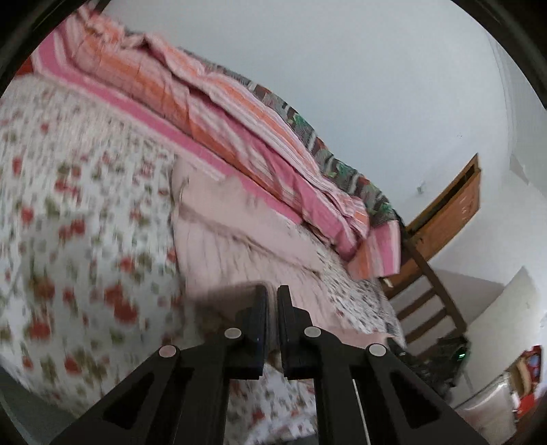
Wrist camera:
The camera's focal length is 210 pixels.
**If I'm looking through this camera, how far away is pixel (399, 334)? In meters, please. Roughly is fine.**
Approximately 0.66 m.

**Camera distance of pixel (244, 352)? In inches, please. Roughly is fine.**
Approximately 3 in.

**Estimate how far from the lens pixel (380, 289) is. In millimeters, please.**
Approximately 861 mm.

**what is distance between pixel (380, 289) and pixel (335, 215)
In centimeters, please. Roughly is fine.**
Approximately 44 cm.

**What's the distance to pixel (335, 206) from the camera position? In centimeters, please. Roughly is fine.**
Approximately 74 cm.

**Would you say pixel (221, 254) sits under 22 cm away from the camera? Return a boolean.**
False

